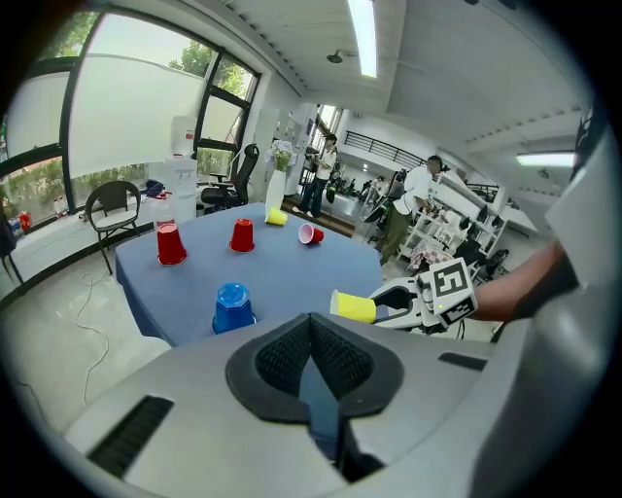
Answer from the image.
1. Compute the depth of point (x=256, y=190) in camera coordinates. (in cm)
254.8 cm.
2. Say how far point (x=242, y=309) is from point (x=212, y=214). (in cm)
50.1 cm.
3. Report the depth value at point (x=273, y=200). (in cm)
61.2 cm.
4. Please report the distance between the lens and point (x=313, y=291). (in cm)
34.8 cm.
5. How much distance separates the camera from point (x=242, y=309), in cm?
18.1 cm.
6. Estimate depth: point (x=255, y=140). (in cm)
224.3 cm.
7. Along the viewing direction, how far away is point (x=329, y=123), in cm?
505.6 cm.
8. Please compute the straight-line distance between point (x=255, y=140) and point (x=256, y=190). (in cm)
92.1 cm.
